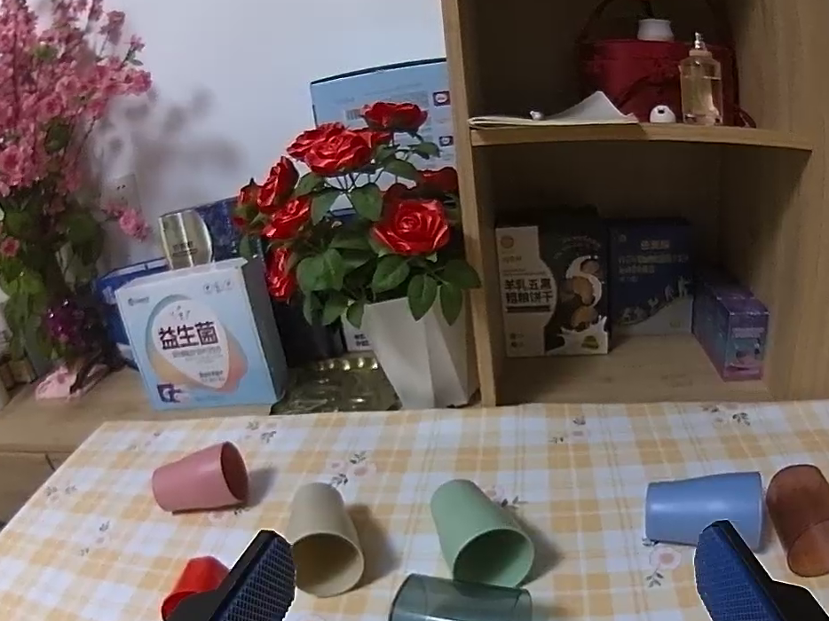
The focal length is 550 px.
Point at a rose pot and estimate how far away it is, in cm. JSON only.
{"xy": [427, 366], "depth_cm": 72.3}
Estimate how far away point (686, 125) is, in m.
0.532
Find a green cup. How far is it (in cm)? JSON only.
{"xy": [456, 507], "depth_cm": 46.6}
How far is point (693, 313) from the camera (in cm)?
92.3
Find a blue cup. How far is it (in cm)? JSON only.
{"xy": [678, 507], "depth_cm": 45.5}
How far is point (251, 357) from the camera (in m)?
0.816
